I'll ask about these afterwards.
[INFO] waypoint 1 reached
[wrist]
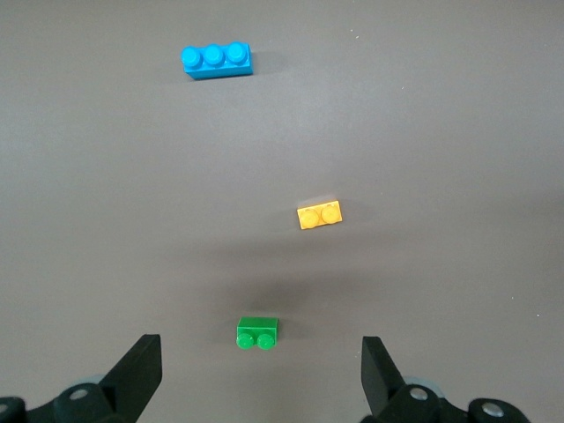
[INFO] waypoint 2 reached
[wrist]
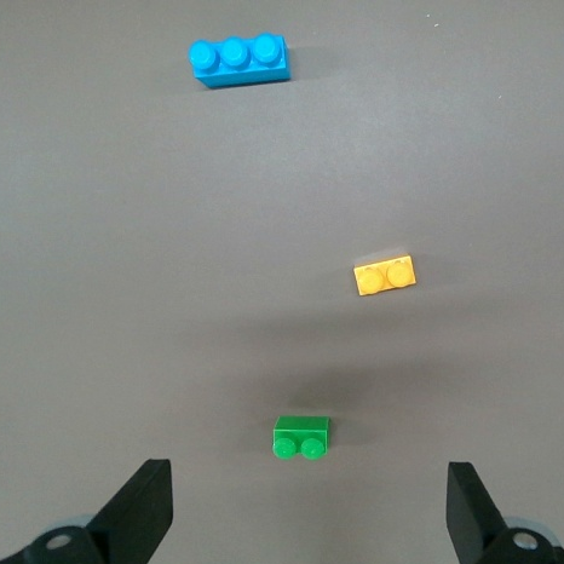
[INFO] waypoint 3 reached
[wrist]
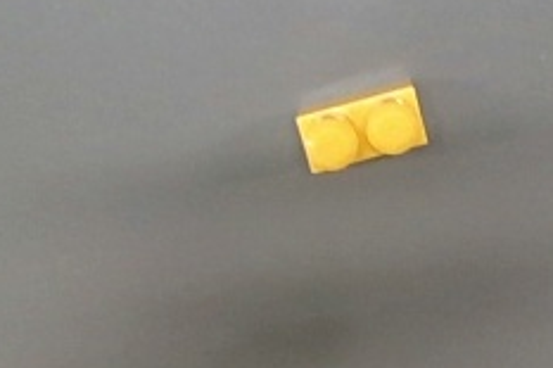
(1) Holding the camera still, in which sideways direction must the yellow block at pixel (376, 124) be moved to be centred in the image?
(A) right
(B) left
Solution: (B) left
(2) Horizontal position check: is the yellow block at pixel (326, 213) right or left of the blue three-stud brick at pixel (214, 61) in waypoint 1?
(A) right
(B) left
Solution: (A) right
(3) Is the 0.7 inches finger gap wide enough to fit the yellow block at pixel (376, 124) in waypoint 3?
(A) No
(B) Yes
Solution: (A) No
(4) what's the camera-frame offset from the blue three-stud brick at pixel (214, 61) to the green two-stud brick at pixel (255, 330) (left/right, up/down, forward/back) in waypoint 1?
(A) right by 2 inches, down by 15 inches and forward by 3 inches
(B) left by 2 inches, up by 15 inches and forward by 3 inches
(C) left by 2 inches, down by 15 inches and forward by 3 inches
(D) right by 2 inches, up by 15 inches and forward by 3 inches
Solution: (A) right by 2 inches, down by 15 inches and forward by 3 inches
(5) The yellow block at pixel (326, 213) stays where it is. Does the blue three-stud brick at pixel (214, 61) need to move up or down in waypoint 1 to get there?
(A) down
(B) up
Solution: (A) down
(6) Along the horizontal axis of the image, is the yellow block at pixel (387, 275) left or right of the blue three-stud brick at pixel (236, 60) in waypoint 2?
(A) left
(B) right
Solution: (B) right
